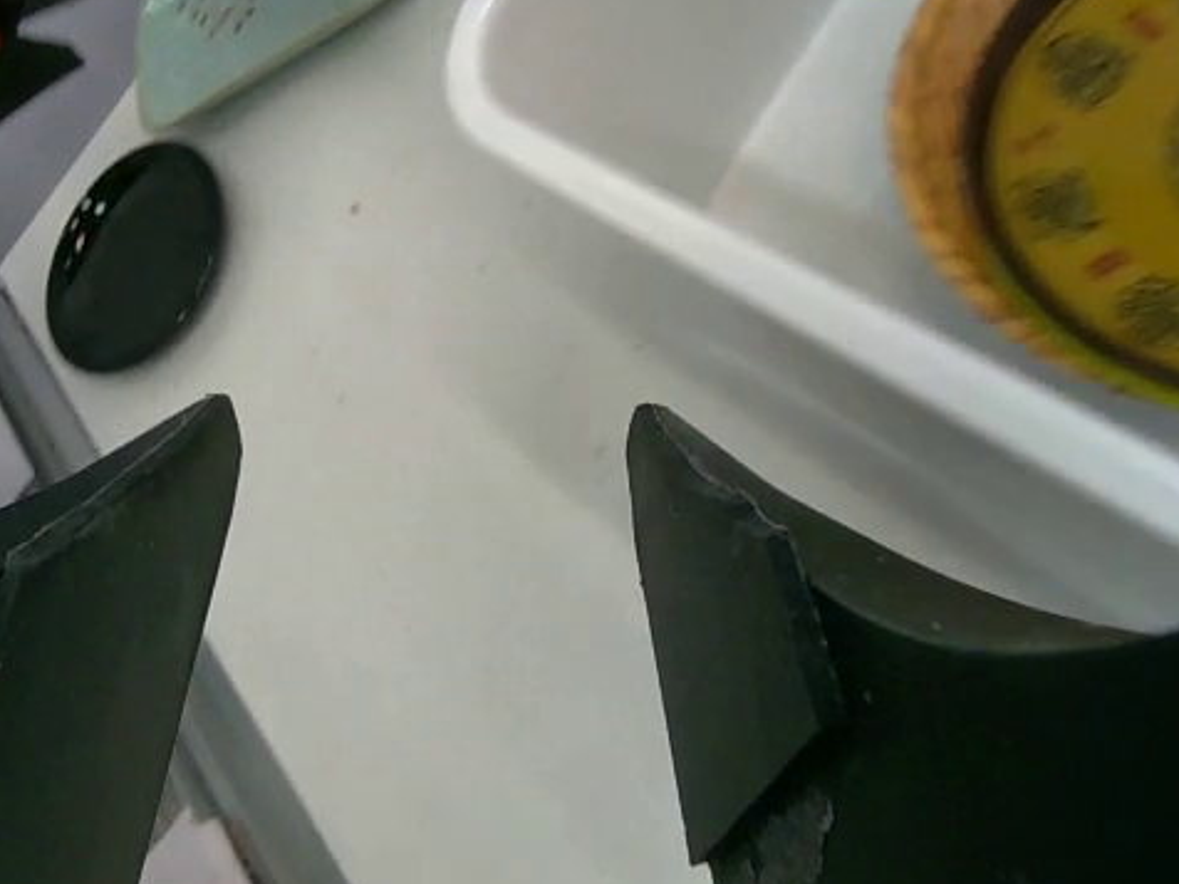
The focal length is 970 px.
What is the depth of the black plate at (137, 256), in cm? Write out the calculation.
Physical size ≈ 14.8 cm
Opposite edges: (77, 367), (197, 151)
Apparent size = sqrt((197 - 77)^2 + (367 - 151)^2) = 247 px
Depth = focal length * physical size / apparent size = 970 * 14.8 / 247 = 58.1 cm
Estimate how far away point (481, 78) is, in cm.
27.3
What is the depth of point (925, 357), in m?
0.18
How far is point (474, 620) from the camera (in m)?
0.41
